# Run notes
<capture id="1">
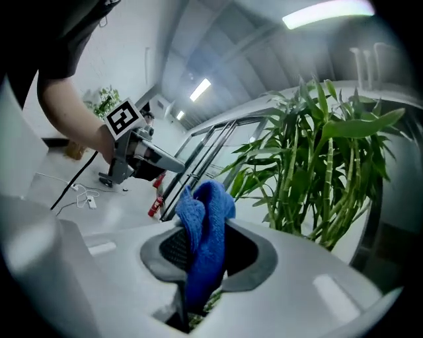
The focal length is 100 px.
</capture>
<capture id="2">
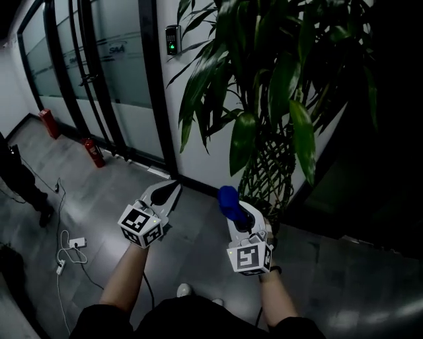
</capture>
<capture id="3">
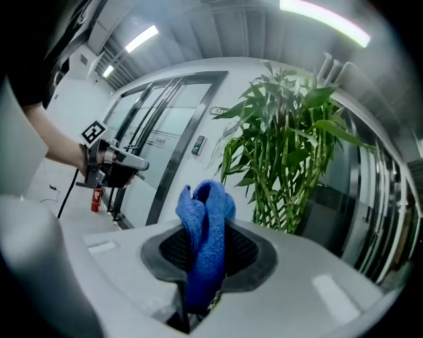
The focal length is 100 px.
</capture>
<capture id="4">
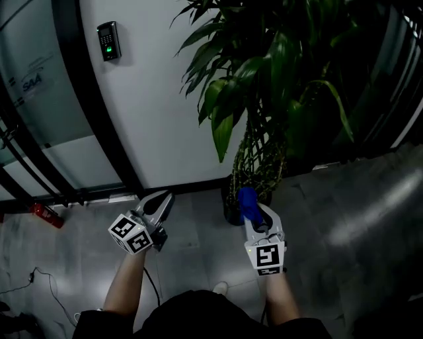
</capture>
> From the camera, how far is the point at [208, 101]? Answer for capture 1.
3.05 meters
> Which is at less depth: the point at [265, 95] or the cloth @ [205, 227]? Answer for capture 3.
the cloth @ [205, 227]
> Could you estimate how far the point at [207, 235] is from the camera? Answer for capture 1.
0.08 meters
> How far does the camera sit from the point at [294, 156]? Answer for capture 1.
0.23 meters
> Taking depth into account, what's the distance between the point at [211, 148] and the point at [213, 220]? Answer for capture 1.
2.01 meters
